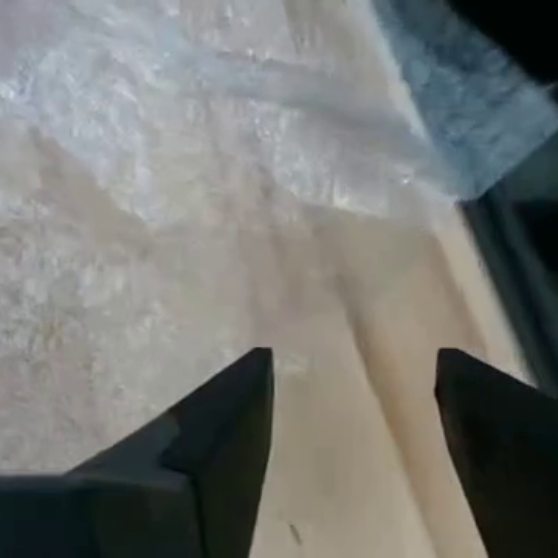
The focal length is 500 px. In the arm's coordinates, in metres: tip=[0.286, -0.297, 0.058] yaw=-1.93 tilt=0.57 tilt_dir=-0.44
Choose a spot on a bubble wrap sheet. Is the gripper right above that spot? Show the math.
Bubble wrap sheet: pixel (75, 144)
Spot straight below the gripper: (335, 380)
Offset right in the picture ≈ -0.098 m
Offset up in the picture ≈ 0.088 m
Picture right, in the arm's axes = (cos(yaw), sin(yaw)) = (cos(-1.93), sin(-1.93)) = (-0.352, -0.936)
Picture up, in the arm's axes = (-sin(yaw), cos(yaw)) = (0.936, -0.352)
Move = offset right × picture right + offset up × picture up = -0.098 × (-0.352, -0.936) + 0.088 × (0.936, -0.352) = (0.117, 0.061) m
Goal = tip + move = (0.286, -0.297) + (0.117, 0.061) = (0.403, -0.236) m
Length of the move = √(0.117² + 0.061²) = 0.132 m
Lined up (within 0.02 m)? 0.132 ≥ 0.02, so no
